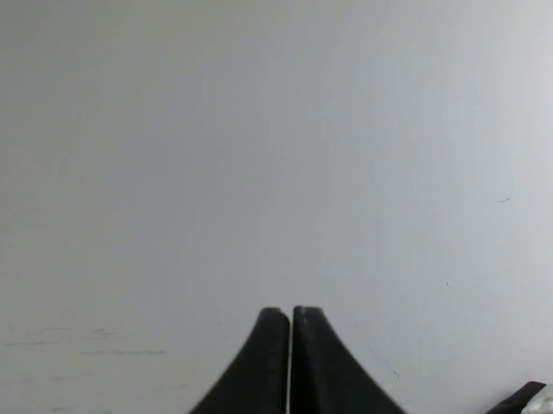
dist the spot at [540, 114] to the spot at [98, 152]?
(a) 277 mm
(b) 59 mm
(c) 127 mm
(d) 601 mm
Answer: (d)
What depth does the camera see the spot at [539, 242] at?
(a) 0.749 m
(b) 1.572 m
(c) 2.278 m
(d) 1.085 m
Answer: (a)
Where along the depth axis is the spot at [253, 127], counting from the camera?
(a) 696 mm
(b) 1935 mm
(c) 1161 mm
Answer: (a)
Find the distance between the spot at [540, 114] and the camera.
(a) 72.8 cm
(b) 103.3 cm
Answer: (a)
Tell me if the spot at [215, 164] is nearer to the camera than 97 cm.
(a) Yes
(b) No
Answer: (a)
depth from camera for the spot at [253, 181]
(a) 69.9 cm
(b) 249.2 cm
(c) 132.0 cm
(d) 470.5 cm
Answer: (a)
